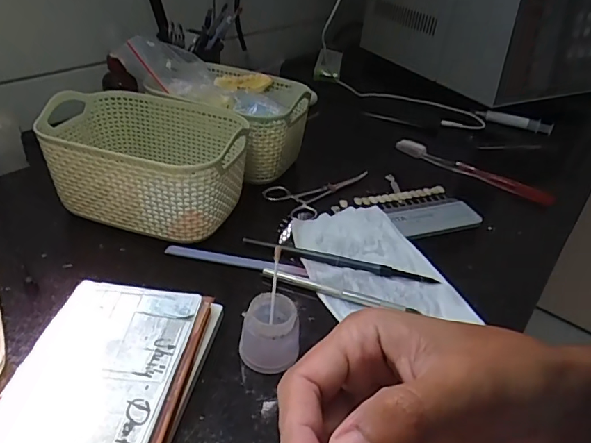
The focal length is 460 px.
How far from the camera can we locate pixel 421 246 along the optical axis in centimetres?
41.9

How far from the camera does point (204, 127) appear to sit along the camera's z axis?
1.485ft

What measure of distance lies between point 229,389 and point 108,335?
82 mm

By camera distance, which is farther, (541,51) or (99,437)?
(541,51)

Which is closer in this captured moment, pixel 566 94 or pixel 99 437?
pixel 99 437

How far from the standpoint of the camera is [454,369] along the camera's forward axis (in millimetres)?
157

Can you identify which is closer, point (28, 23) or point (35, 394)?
point (35, 394)

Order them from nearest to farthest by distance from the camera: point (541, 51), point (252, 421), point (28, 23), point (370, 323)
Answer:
point (370, 323), point (252, 421), point (28, 23), point (541, 51)

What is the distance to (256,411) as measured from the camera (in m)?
0.28

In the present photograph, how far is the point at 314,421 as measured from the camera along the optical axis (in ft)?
0.52

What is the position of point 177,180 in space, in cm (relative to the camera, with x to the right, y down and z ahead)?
(-9.0, -3.2, 35.2)

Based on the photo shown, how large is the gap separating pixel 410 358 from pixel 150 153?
37.3 centimetres

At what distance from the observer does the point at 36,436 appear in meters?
0.23

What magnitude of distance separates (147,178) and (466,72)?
0.76m

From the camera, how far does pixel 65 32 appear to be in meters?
0.56

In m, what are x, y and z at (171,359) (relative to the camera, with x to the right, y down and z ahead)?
(-0.074, 0.082, 0.273)

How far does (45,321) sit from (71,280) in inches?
1.54

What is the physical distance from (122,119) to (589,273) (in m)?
1.20

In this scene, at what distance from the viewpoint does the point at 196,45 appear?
597mm

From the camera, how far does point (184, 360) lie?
28.0 centimetres

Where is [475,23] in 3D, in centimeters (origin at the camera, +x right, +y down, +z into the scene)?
(30.4, -33.5, 77.5)

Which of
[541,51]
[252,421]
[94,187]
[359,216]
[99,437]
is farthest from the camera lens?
[541,51]

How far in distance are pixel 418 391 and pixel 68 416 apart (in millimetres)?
191
